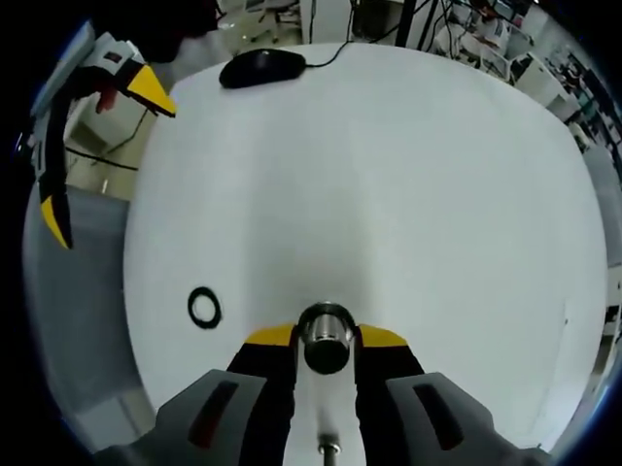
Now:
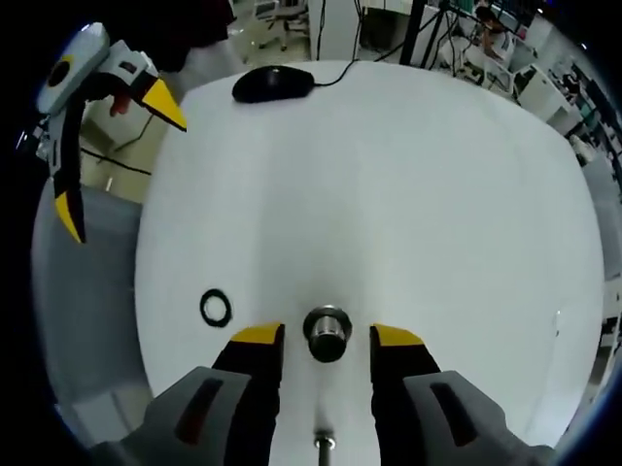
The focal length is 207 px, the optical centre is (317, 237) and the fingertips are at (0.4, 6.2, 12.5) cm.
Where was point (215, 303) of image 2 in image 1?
[204, 302]
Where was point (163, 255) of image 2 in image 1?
[152, 253]
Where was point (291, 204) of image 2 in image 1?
[283, 191]
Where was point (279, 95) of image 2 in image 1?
[269, 78]
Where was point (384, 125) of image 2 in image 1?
[381, 105]
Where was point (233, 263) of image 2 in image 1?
[222, 258]
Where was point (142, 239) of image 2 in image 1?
[130, 238]
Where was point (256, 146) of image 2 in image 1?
[245, 130]
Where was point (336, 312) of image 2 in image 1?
[336, 309]
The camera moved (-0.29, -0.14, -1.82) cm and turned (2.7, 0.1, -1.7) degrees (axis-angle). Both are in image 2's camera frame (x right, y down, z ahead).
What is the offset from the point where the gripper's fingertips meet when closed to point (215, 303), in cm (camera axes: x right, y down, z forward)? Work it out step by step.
Match in image 1: (204, 302)
Lens distortion: too large to triangulate
Depth by eye ≈ 16.1 cm
Right of the camera ≈ -9.1 cm
Down from the camera ≈ 5.8 cm
From the fingertips = (right, down, depth) - fingertips = (-9.1, 5.8, 16.1) - (0.4, 6.2, 12.5) = (-9.5, -0.4, 3.6) cm
Between the fingers? no
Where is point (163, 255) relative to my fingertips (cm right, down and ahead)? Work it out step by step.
Match in image 1: (152, 253)
Lens distortion: too large to triangulate
Depth by eye ≈ 17.4 cm
Right of the camera ≈ -16.4 cm
Down from the camera ≈ 1.9 cm
From the fingertips = (right, down, depth) - fingertips = (-16.4, 1.9, 17.4) - (0.4, 6.2, 12.5) = (-16.8, -4.3, 4.9) cm
Between the fingers? no
